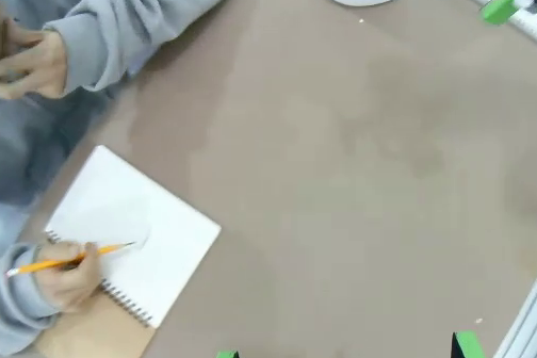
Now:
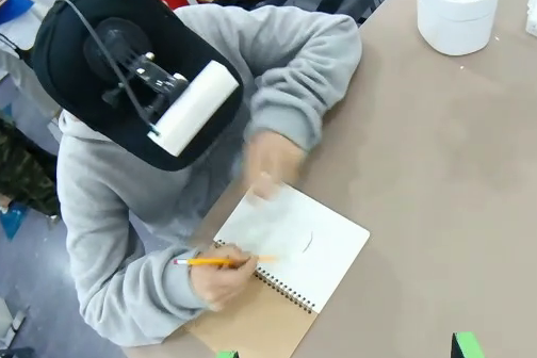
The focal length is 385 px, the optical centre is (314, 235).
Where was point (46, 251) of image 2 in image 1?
out of view
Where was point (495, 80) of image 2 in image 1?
[406, 40]
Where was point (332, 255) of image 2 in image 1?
[174, 255]
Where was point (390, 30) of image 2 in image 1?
out of view
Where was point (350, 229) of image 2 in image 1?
[194, 222]
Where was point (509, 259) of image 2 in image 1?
[402, 268]
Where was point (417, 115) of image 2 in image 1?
[296, 78]
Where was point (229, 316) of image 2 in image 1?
[63, 325]
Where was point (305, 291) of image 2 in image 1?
[141, 300]
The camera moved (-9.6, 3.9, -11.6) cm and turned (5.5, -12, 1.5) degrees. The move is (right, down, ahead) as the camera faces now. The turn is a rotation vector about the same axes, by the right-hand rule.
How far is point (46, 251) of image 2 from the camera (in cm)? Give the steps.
Same point in image 1: out of view, so can't triangulate
Depth ≈ 175.5 cm
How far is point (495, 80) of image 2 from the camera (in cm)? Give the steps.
Same point in image 1: (406, 40)
Lens distortion: too large to triangulate
Depth ≈ 58.6 cm
